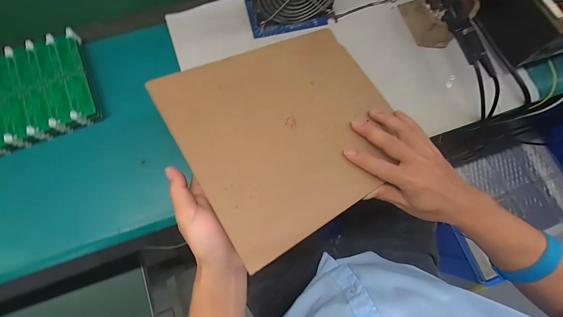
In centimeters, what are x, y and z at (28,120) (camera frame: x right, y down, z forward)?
(-33.4, -5.0, 34.3)

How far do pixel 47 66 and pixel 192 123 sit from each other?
254mm

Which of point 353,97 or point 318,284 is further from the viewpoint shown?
point 318,284

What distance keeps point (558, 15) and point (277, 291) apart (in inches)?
22.39

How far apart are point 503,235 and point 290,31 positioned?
392 millimetres

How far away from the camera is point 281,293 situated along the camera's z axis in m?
0.48

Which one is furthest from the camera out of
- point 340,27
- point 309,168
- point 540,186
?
point 540,186

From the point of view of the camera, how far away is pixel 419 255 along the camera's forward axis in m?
0.49

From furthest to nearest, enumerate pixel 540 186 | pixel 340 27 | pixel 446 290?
1. pixel 540 186
2. pixel 340 27
3. pixel 446 290

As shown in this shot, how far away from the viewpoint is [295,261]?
0.49 metres

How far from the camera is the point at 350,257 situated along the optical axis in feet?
1.55

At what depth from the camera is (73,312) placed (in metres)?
0.56

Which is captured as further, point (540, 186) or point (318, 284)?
point (540, 186)

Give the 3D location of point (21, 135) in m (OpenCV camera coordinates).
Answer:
(-0.344, -0.031, 0.343)

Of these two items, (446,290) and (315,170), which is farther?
(446,290)

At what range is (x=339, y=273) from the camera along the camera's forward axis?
1.331ft

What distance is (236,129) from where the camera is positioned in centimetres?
30.3

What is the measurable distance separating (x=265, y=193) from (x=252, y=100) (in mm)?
117

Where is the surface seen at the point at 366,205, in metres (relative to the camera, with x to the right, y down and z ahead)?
(0.166, 0.091, 0.508)

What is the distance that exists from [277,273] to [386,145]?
1.017 feet

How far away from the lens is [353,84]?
36.8cm

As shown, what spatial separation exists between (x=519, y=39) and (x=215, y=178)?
0.45m

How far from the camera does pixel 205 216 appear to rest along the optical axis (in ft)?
0.85
